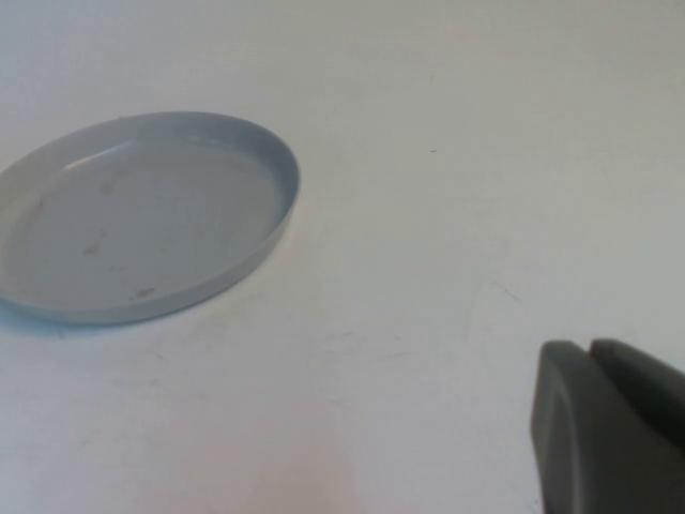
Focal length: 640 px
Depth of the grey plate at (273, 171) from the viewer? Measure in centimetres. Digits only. 41.8
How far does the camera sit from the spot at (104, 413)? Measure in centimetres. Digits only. 28.9
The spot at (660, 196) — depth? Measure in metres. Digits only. 0.400
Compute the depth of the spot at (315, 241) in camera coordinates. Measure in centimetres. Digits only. 37.4
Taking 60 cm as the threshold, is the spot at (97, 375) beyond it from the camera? no
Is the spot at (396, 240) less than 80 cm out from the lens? yes
